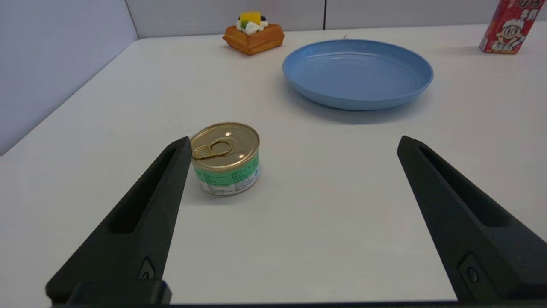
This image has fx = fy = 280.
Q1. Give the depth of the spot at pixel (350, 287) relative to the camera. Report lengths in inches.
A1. 7.2 inches.

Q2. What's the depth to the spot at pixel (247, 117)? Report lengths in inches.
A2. 13.5 inches.

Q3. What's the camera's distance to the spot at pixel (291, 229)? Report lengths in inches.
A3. 8.6 inches.

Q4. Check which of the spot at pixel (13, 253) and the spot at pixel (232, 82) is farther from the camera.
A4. The spot at pixel (232, 82).

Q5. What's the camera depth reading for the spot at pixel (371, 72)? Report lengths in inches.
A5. 16.1 inches.

